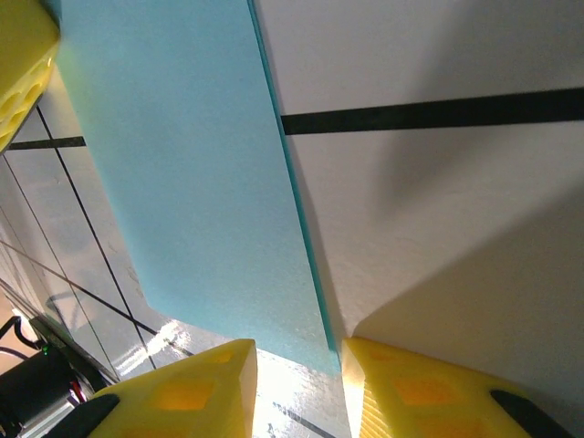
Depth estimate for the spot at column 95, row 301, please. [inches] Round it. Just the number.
9
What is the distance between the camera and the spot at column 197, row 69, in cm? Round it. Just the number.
8
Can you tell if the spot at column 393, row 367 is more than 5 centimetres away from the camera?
yes
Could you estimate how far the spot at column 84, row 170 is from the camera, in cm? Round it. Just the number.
15
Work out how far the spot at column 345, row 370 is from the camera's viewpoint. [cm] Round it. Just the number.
9
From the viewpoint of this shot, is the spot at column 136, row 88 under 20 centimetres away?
yes
